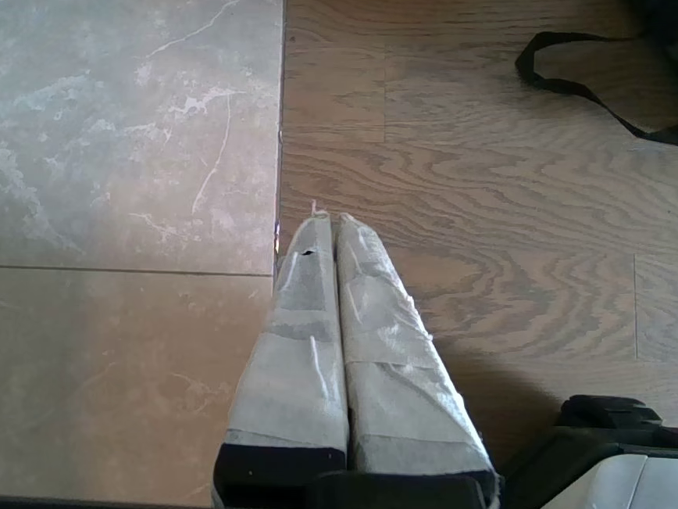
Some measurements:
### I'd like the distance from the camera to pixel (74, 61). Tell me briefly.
Approximately 608 mm.

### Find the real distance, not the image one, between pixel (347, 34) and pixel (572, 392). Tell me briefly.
roughly 519 mm

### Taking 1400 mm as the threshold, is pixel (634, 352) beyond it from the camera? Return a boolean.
false

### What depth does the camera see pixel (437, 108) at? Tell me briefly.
It's 648 mm away.

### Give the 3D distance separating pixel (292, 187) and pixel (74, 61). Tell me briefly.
Best guess: 323 mm.

